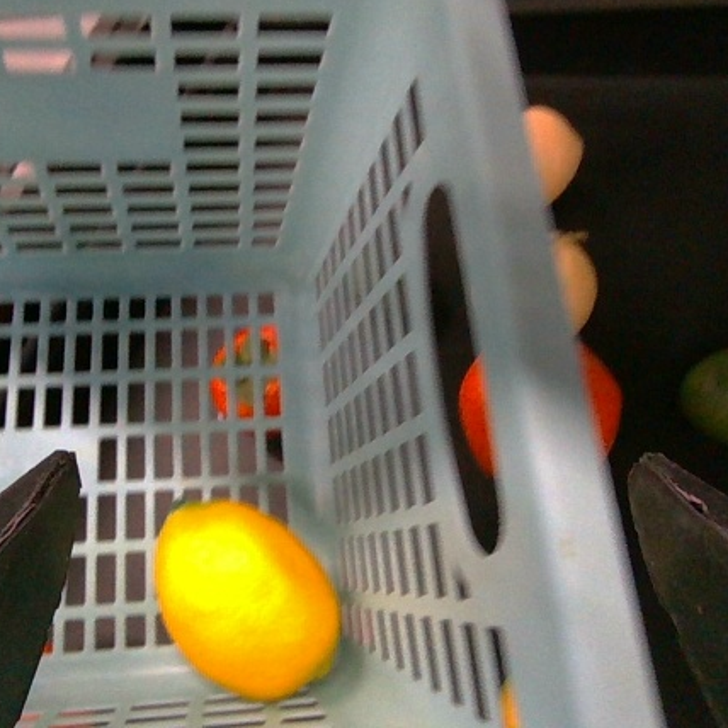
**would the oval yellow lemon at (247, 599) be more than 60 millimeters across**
Yes.

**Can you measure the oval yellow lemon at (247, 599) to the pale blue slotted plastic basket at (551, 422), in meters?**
Approximately 0.161 meters.

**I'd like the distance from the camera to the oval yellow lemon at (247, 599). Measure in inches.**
The depth is 10.4 inches.

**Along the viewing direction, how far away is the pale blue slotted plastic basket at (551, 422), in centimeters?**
It's 15.2 centimeters away.

